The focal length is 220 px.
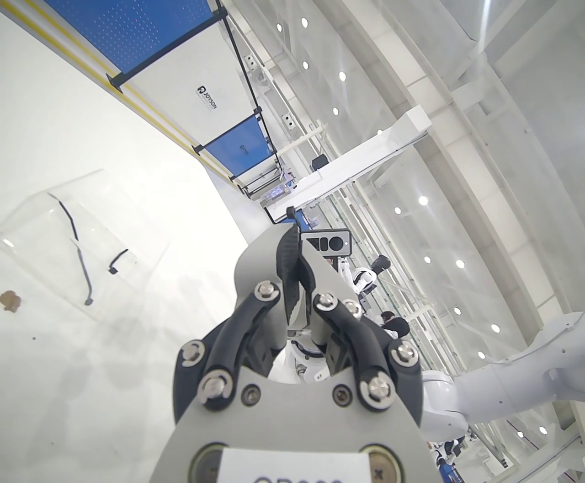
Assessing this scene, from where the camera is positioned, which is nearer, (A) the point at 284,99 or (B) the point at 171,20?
(B) the point at 171,20

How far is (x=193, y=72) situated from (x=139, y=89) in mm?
531

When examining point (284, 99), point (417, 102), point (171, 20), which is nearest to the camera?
point (171, 20)

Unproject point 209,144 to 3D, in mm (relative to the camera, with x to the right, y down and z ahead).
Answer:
(-1325, -1477, 3262)

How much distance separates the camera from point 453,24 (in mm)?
2458

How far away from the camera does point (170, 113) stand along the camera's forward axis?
7.865 feet

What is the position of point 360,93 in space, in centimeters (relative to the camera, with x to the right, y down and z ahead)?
(126.6, -298.2, 428.9)

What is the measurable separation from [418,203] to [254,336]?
17.378 feet

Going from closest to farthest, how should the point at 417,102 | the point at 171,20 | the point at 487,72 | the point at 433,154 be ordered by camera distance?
the point at 171,20 → the point at 487,72 → the point at 417,102 → the point at 433,154

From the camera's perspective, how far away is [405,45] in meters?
3.239

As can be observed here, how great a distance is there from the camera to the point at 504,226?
3.170 metres

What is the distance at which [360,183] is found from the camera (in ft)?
18.489

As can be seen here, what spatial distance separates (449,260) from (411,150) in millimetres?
2458

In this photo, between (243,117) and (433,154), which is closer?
(243,117)

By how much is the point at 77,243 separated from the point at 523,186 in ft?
14.179

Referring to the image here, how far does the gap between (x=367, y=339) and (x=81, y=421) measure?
0.180 metres

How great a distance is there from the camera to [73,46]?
3.927 feet

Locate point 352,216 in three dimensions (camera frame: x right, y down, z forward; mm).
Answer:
(1467, -673, 5760)

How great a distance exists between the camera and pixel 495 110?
8.719 feet

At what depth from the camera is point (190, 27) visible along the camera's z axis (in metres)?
1.573

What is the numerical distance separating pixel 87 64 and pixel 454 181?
15.550ft

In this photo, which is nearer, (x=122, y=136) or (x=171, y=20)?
(x=122, y=136)

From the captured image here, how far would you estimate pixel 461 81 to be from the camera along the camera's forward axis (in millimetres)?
2860
